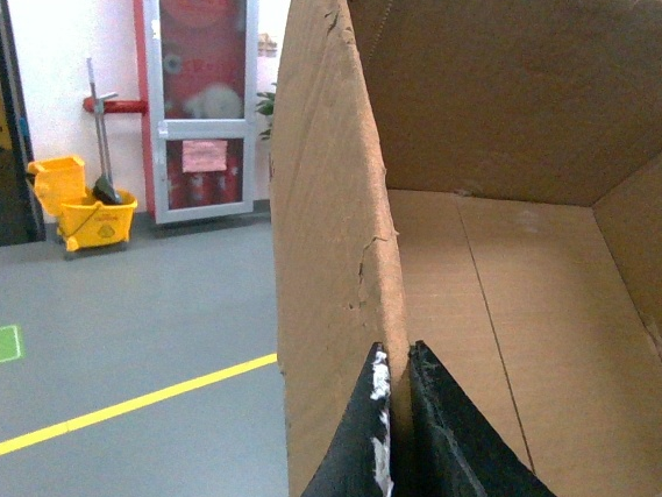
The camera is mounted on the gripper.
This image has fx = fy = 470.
Between the point at (507,183) and the point at (344,327), the lens is nearest to the point at (344,327).
The point at (597,13) lies at roughly 250 millimetres from the camera.
From the viewpoint of this photo, the point at (427,426) is 79 millimetres away.
Between the point at (554,421) and the point at (511,271), the one that comes first in depth is the point at (554,421).
The distance from the camera to the cardboard box seen at (519,232) is 387 millimetres.
The point at (555,342) sits 337 millimetres from the camera.
